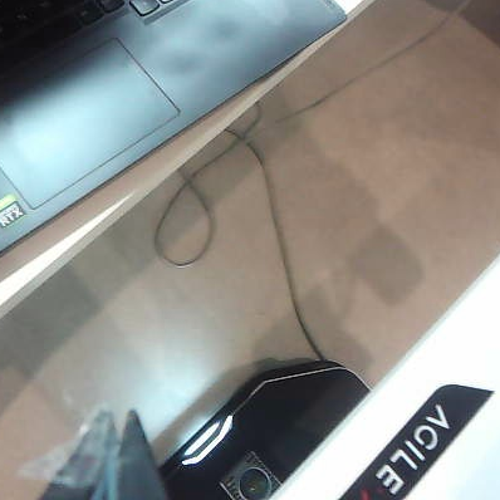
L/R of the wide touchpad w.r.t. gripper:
Left
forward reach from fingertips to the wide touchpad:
293 mm
